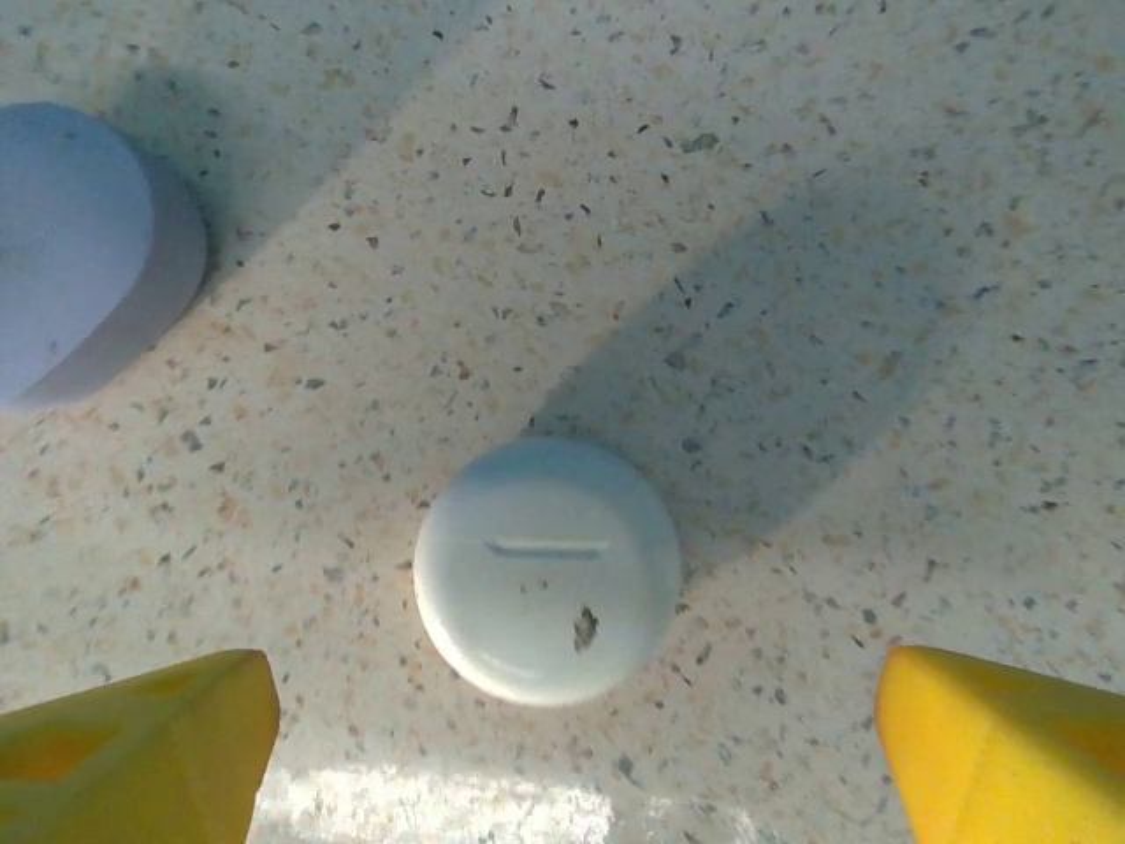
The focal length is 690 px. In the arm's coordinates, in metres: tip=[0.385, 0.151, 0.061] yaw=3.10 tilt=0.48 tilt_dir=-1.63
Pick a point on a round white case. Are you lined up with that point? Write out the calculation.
Round white case: pixel (547, 567)
Where the gripper would land: (573, 629)
Offset right in the image ~ -0.004 m
Offset up in the image ~ 0.011 m
Image right, in the arm's axes = (cos(yaw), sin(yaw)) = (cos(3.10), sin(3.10)) = (-0.999, 0.042)
Image up, in the arm's axes = (-sin(yaw), cos(yaw)) = (-0.042, -0.999)
Move = offset right * image right + offset up * image up = -0.004 * (-0.999, 0.042) + 0.011 * (-0.042, -0.999) = (0.004, -0.011) m
New position = tip + move = (0.385, 0.151) + (0.004, -0.011) = (0.389, 0.140) m
Length of the move = sqrt(0.004**2 + (-0.011)**2) = 0.012 m
Lined up (within 0.02 m)? 0.012 < 0.02, so yes
